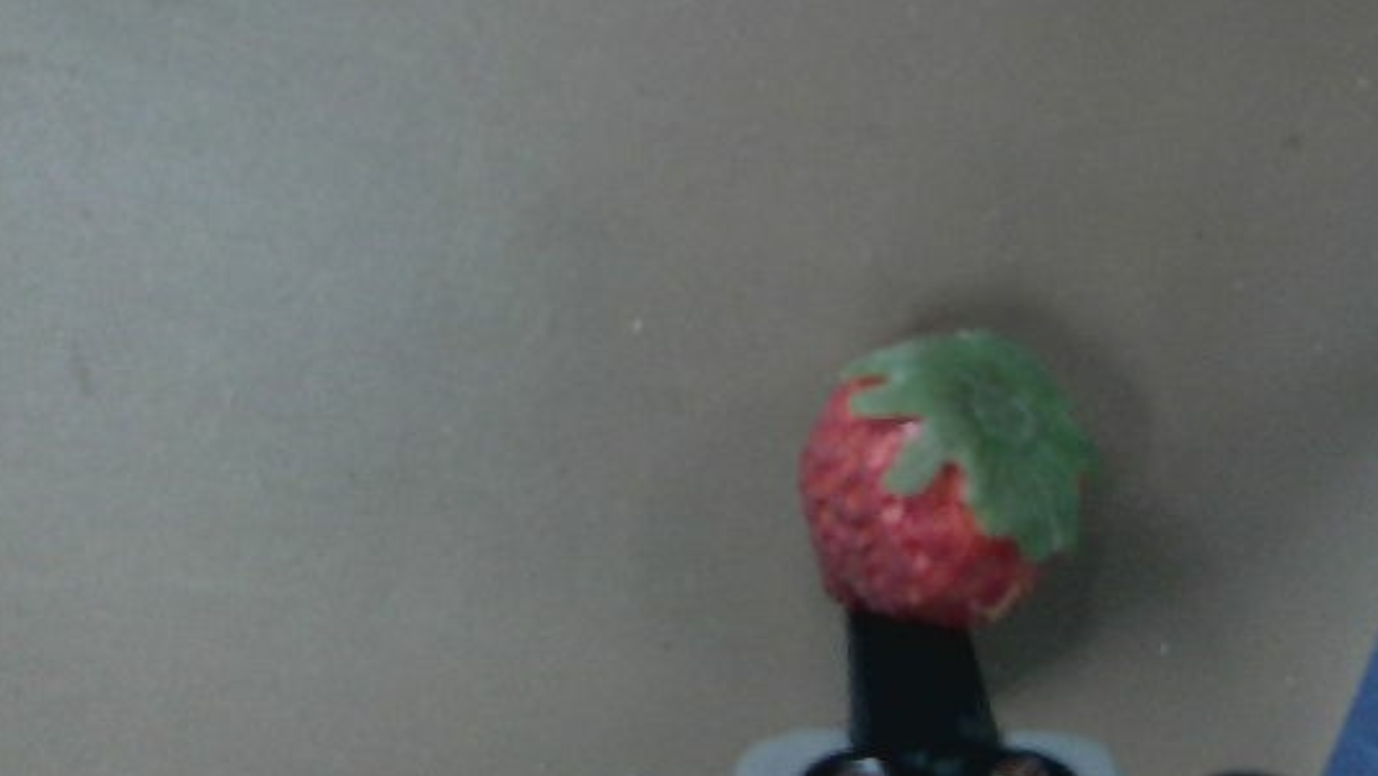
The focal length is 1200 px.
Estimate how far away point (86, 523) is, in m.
0.151
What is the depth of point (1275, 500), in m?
0.155
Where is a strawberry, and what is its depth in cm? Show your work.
Position in the image: (944, 464)
Endpoints: (915, 619), (971, 332)
Size in the image = √((971 − 915)² + (619 − 332)²) = 292 px
Actual size ≈ 3.4 cm
Distance from the camera = focal length × actual size / size in the image = 1200 × 3.4 / 292 = 14.0 cm
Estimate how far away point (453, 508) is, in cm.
15.1
